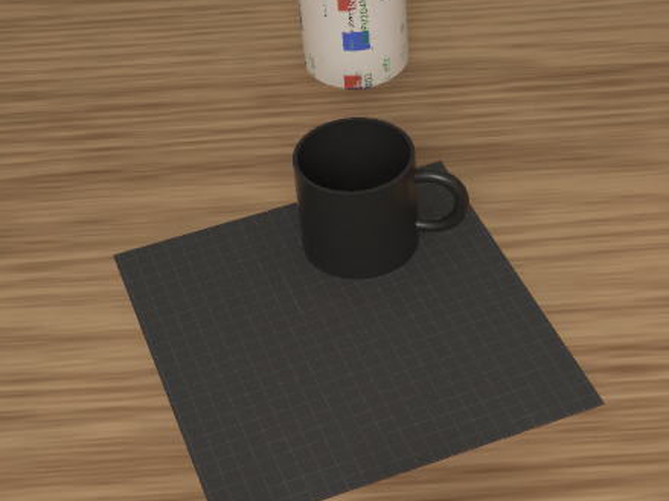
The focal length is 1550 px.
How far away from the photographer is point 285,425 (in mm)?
974

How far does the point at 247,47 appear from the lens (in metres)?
1.29

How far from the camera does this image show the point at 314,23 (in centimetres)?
119.8

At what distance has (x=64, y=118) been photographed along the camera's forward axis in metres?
1.23

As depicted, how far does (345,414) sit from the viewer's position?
977 mm

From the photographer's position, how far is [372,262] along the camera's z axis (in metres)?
1.06

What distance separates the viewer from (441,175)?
1039 mm

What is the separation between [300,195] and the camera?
3.432 ft

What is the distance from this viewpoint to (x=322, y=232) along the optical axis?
3.440 ft
